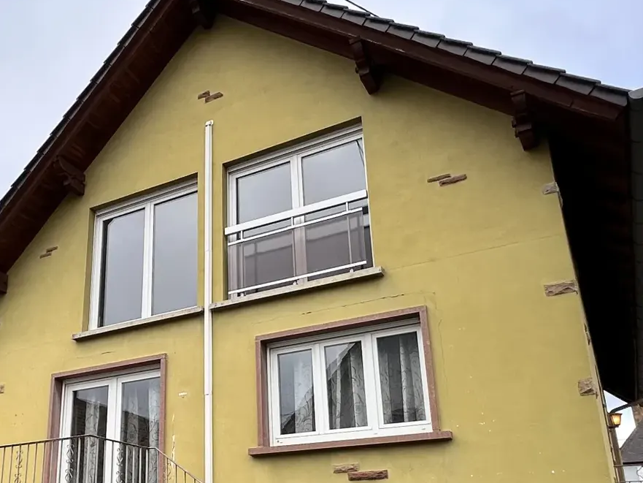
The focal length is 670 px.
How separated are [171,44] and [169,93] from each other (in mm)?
762

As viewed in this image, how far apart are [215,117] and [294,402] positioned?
4.25m

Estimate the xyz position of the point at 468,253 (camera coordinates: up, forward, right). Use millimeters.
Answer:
(-168, 7476, 1487)

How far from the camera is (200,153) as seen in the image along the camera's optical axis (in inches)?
373

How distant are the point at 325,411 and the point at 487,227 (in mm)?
2606

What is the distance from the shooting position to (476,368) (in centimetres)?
695

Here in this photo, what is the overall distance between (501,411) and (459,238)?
190 centimetres

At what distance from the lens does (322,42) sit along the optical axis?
9169mm

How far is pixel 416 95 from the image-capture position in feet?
27.9

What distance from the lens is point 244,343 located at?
798 cm

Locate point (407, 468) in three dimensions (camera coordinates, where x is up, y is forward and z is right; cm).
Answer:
(-231, 680, 86)

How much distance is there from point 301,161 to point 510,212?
279 centimetres

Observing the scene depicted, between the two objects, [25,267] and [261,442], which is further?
[25,267]

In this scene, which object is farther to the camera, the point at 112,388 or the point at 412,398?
the point at 112,388

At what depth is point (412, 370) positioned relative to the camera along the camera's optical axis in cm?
733

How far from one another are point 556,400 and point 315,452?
7.92ft

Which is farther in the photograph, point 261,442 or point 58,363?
point 58,363

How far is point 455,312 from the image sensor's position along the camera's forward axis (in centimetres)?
726

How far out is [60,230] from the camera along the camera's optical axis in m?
9.93

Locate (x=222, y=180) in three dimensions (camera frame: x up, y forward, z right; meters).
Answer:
(0.81, 9.21, -1.38)

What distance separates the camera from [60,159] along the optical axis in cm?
970
